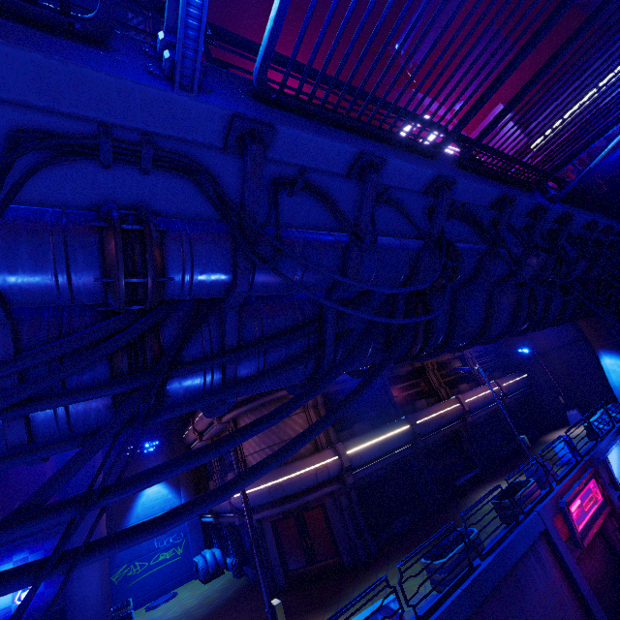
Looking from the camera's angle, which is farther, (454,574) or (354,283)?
(454,574)

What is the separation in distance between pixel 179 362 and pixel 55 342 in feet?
3.80

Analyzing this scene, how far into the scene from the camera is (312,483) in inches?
536

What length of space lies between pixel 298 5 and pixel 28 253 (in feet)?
210

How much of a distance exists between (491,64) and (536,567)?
46944 mm

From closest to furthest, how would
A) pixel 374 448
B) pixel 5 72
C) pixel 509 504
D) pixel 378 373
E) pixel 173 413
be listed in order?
pixel 5 72, pixel 173 413, pixel 378 373, pixel 509 504, pixel 374 448

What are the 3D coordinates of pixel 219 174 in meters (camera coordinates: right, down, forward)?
(-0.96, -1.43, 3.28)

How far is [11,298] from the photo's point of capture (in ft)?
8.18

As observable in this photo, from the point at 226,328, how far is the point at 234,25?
63.0 metres

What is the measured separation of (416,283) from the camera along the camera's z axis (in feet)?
16.4

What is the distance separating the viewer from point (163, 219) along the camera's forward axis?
3.13 meters

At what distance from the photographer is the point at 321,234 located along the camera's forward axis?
416 cm

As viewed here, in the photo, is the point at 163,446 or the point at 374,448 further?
the point at 163,446

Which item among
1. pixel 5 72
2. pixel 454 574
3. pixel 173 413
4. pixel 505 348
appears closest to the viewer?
pixel 5 72

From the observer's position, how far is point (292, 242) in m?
3.78

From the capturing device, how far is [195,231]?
3.18 metres

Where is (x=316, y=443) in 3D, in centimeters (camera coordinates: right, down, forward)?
(31, 648, 1507)

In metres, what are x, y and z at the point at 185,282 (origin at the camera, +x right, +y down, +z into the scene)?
(-1.26, -0.28, 3.14)

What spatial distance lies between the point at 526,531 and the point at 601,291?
30.5 feet

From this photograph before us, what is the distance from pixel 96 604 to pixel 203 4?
20280mm

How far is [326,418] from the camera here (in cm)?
382

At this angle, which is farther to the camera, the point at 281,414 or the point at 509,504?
the point at 509,504

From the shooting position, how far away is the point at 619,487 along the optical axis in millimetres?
13906
